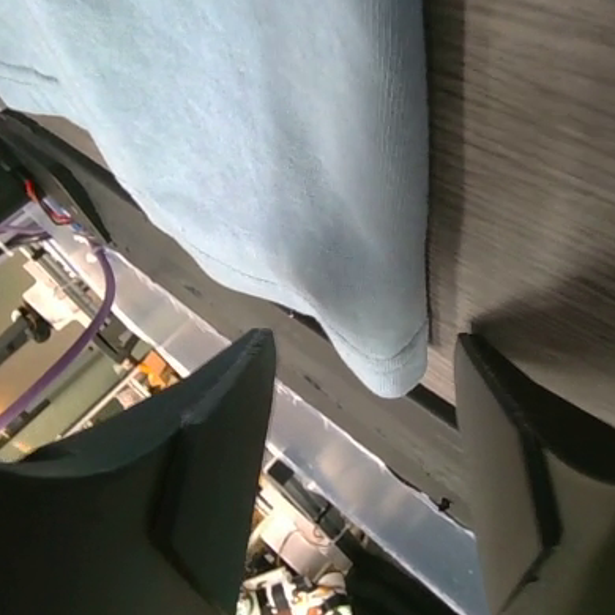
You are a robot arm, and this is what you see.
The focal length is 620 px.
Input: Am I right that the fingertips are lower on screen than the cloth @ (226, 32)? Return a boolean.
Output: true
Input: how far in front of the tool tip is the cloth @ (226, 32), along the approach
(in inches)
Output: 0.8
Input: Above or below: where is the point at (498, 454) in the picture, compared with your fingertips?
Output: below
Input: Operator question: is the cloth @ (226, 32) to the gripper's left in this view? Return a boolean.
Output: true
